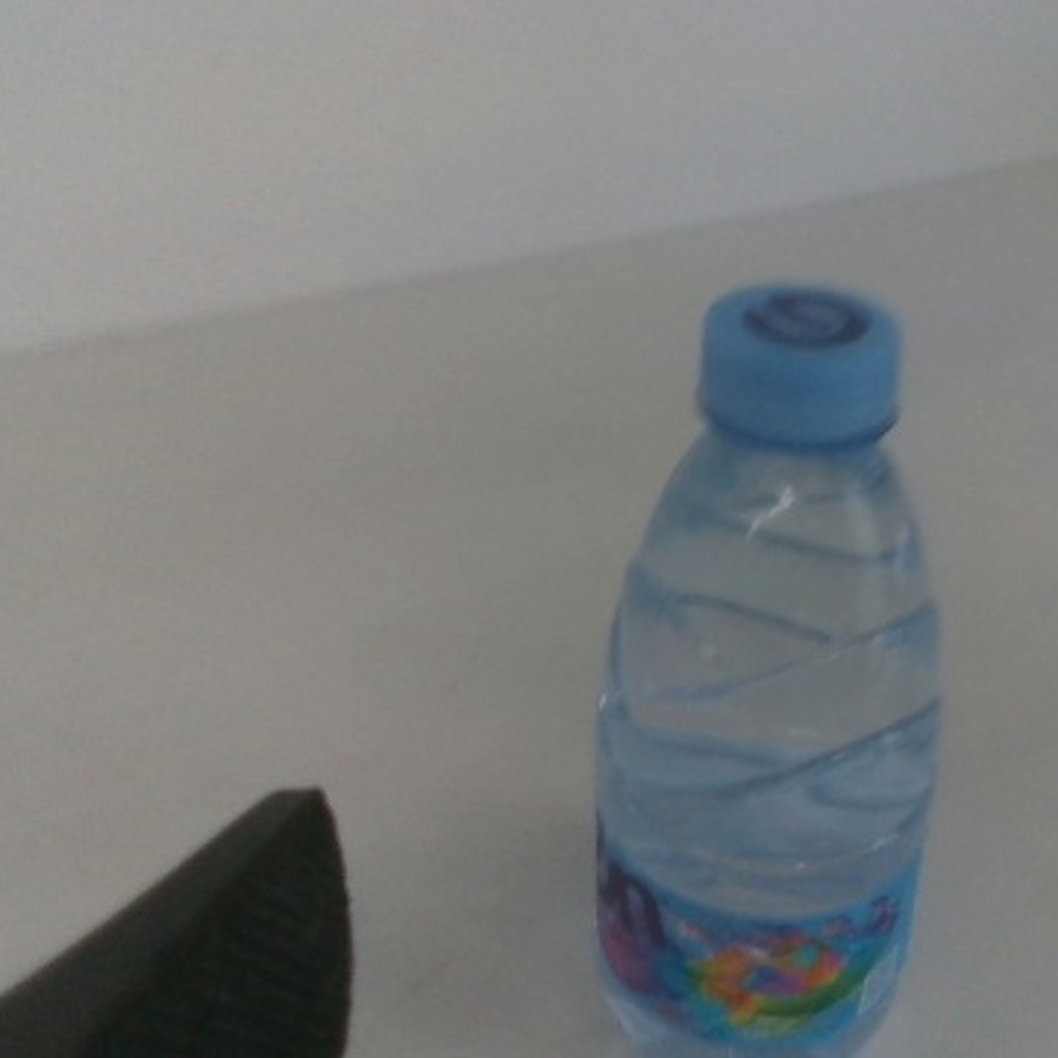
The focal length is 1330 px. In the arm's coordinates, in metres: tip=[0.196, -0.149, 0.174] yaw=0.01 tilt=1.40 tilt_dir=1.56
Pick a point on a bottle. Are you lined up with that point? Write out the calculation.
Bottle: at (818, 871)
Where the gripper would land if lowered straight down: below the picture
Error right in the picture: about 0.020 m
Error up in the picture: about 0.079 m
Picture right, in the arm's axes = (cos(yaw), sin(yaw)) = (cos(0.01), sin(0.01)) = (1.000, 0.010)
Picture up, in the arm's axes = (-sin(yaw), cos(yaw)) = (-0.010, 1.000)
Move = error right * picture right + error up * picture up = 0.020 * (1.000, 0.010) + 0.079 * (-0.010, 1.000) = (0.019, 0.079) m
Goal = tip + move = (0.196, -0.149) + (0.019, 0.079) = (0.215, -0.070) m
Distance to move = sqrt(0.019^2 + 0.079^2) = 0.081 m
Lined up (within 0.02 m)? 0.081 >= 0.02, so no
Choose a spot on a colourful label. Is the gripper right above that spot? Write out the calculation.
Colourful label: at (739, 980)
Where the gripper would land if lowered straight down: below the picture
Error right in the picture: about 0.009 m
Error up in the picture: about 0.080 m
Picture right, in the arm's axes = (cos(yaw), sin(yaw)) = (cos(0.01), sin(0.01)) = (1.000, 0.010)
Picture up, in the arm's axes = (-sin(yaw), cos(yaw)) = (-0.010, 1.000)
Move = error right * picture right + error up * picture up = 0.009 * (1.000, 0.010) + 0.080 * (-0.010, 1.000) = (0.008, 0.080) m
Goal = tip + move = (0.196, -0.149) + (0.008, 0.080) = (0.204, -0.069) m
Distance to move = sqrt(0.008^2 + 0.080^2) = 0.080 m
Lined up (within 0.02 m)? 0.080 >= 0.02, so no
